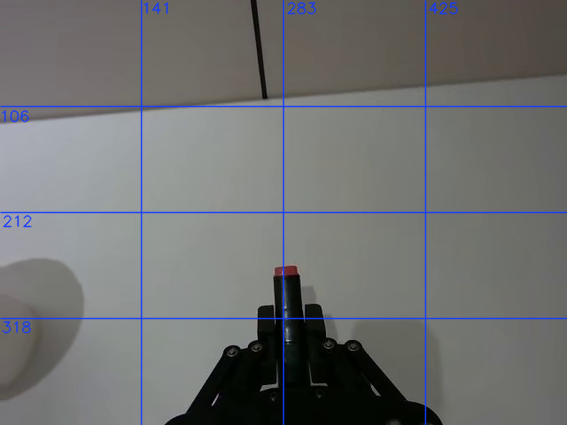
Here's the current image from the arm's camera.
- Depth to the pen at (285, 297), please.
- 6.2 in
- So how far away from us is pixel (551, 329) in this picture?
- 8.9 in
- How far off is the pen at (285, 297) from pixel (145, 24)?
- 9.1 in
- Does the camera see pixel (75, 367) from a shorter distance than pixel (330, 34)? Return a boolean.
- true
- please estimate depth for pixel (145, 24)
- 10.2 in
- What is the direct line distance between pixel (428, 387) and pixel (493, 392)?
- 1.5 in
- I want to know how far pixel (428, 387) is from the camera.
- 8.3 in
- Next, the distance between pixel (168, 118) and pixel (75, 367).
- 7.9 in
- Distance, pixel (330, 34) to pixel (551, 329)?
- 10.3 in
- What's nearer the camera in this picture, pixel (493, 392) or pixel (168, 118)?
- pixel (493, 392)
